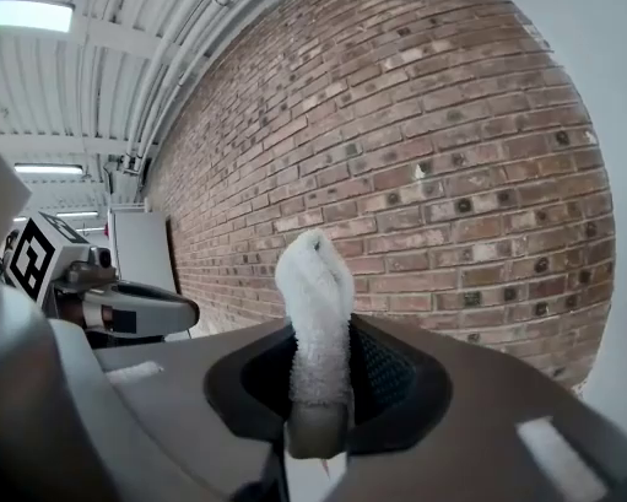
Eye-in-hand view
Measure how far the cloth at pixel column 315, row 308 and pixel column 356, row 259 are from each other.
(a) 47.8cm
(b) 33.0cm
(a) 47.8cm
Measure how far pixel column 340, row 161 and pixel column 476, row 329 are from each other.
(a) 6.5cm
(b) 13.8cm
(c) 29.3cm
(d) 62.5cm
(d) 62.5cm
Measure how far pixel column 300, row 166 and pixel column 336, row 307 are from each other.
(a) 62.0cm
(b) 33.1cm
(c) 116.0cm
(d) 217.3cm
(a) 62.0cm
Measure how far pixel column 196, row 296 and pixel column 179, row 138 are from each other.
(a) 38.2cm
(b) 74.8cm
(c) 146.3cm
(c) 146.3cm
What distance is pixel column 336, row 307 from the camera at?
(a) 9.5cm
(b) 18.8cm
(a) 9.5cm
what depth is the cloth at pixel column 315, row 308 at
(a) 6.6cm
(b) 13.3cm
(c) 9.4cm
(c) 9.4cm
